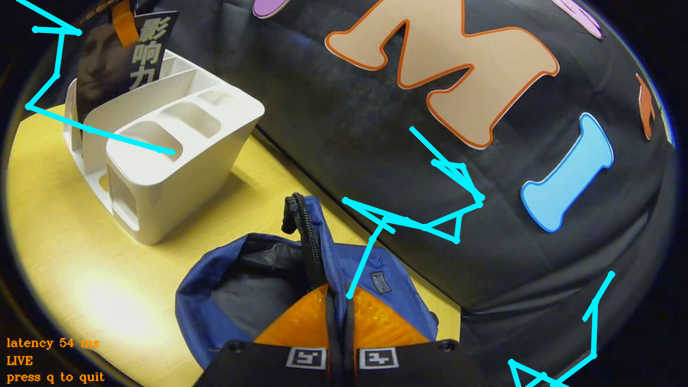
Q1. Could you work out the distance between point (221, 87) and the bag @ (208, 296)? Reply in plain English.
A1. roughly 0.365 m

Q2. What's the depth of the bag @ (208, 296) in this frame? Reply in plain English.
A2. It's 0.219 m away.

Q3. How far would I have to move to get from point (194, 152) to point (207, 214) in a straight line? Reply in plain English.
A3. Roughly 0.169 m.

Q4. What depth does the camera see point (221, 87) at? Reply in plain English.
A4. I'd say 0.298 m.

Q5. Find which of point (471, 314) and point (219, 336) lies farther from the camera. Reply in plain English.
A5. Point (471, 314), it's more distant.

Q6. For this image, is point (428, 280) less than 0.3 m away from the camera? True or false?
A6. False

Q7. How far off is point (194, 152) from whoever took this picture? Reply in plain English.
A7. It's roughly 0.206 m from the lens.

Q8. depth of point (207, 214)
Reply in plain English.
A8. Maybe 0.330 m.

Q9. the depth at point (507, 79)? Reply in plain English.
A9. 0.257 m.

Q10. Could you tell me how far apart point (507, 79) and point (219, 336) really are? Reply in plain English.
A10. Roughly 0.591 m.

